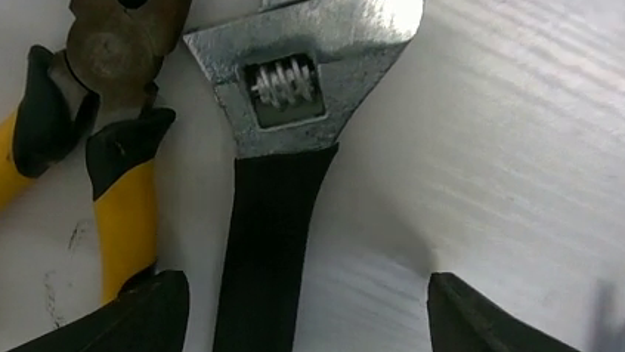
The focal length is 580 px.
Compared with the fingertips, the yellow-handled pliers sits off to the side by four centimetres left.
